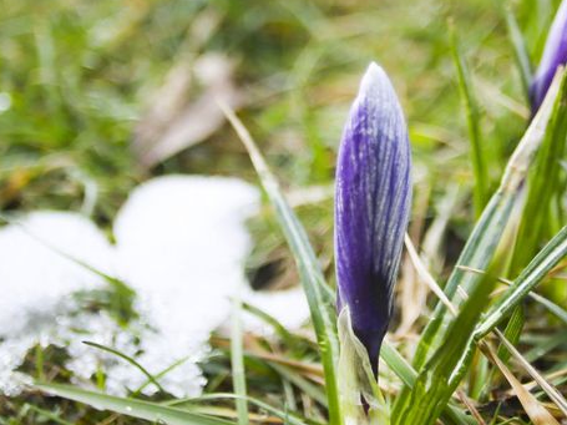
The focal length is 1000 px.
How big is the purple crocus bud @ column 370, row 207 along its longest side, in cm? About 4.1 centimeters
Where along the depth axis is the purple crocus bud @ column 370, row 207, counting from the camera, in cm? About 13.7 centimeters
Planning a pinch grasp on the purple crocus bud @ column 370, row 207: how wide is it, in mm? About 10 millimeters
